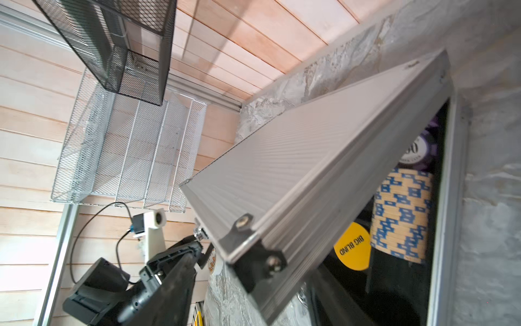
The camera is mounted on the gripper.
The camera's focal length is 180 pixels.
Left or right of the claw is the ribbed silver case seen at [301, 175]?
Right
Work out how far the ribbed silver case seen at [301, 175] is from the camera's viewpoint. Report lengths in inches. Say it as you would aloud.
Three inches
